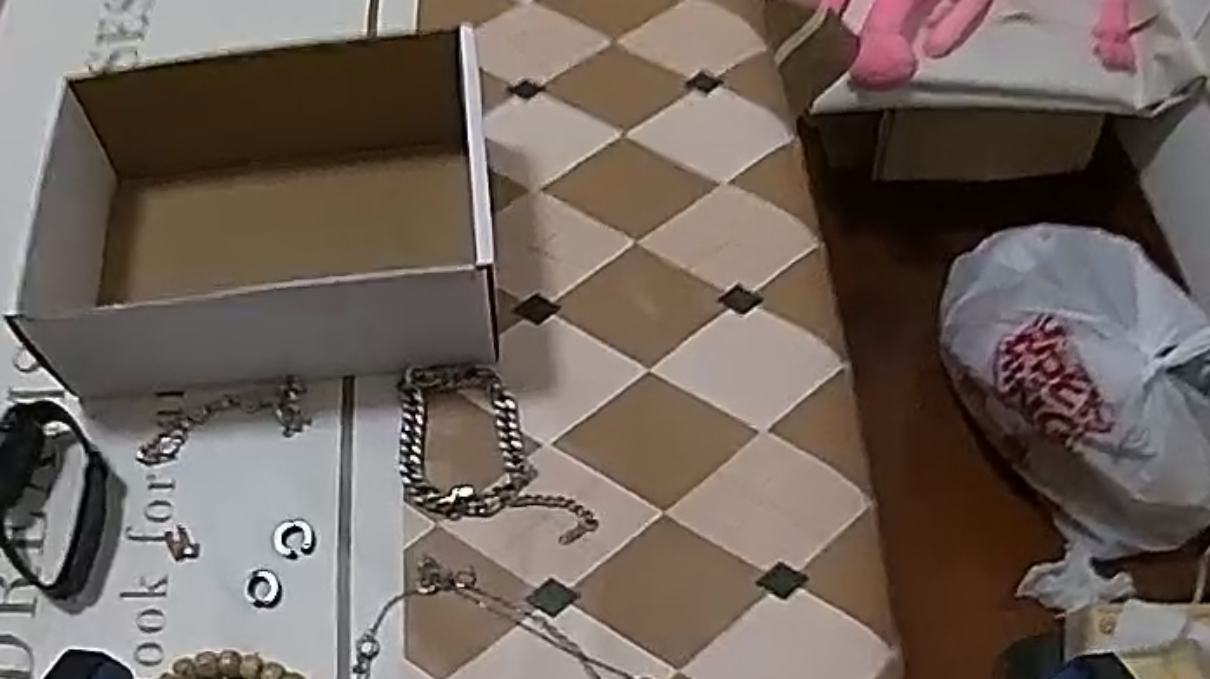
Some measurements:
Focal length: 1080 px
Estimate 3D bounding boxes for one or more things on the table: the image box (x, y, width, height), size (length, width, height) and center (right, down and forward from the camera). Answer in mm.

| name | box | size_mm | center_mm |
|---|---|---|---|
| white cardboard box | [9, 30, 488, 369] | [188, 136, 70] | [-140, -51, 415] |

